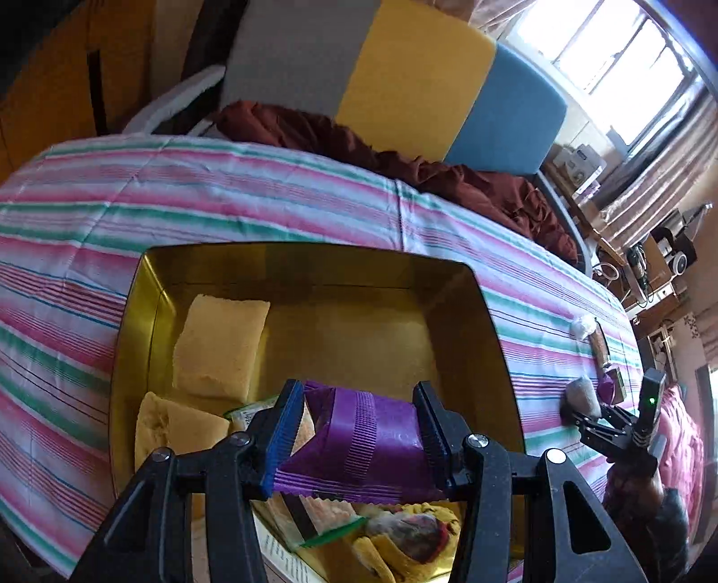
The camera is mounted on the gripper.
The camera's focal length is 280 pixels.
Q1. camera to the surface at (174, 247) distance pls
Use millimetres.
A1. 162 mm

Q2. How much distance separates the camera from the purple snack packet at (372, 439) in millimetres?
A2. 87 mm

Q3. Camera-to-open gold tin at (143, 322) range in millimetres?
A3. 153 mm

